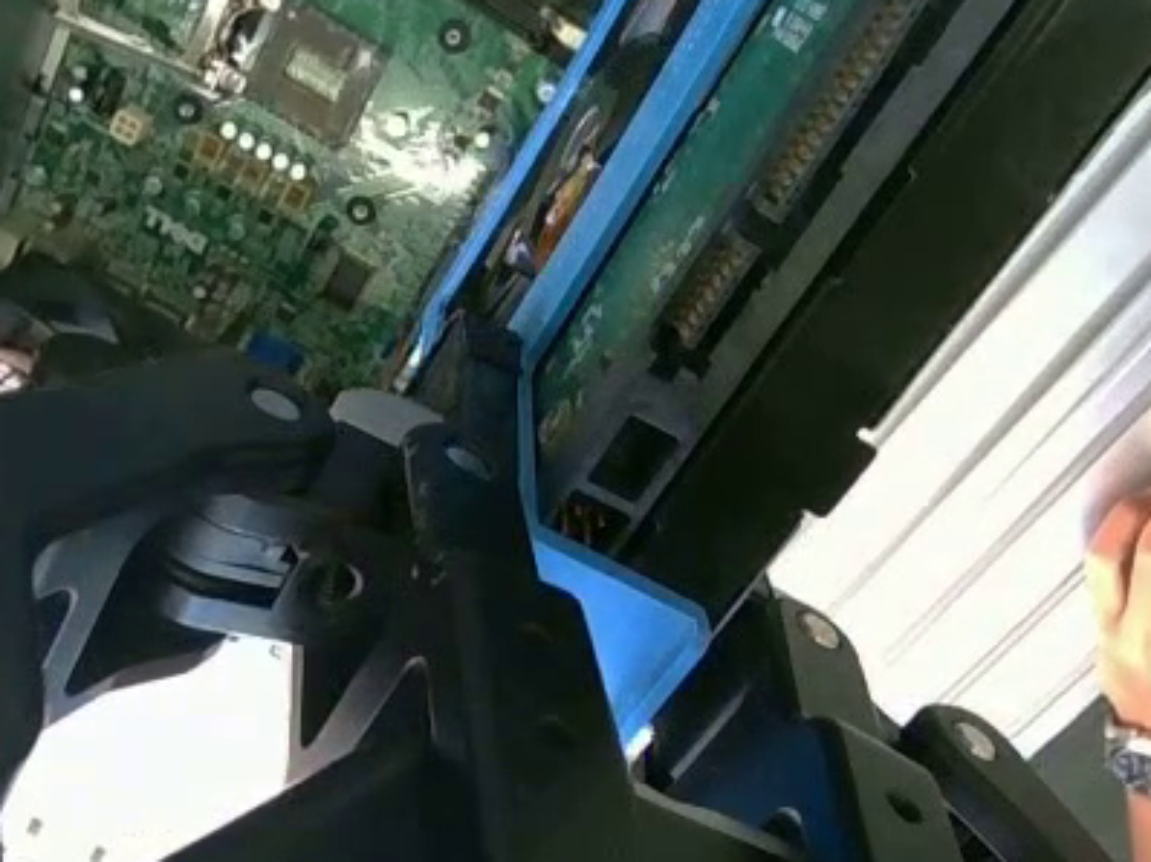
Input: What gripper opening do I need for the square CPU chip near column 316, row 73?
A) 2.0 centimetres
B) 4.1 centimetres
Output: B)
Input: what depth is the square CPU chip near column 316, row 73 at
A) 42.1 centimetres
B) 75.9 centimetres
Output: A)
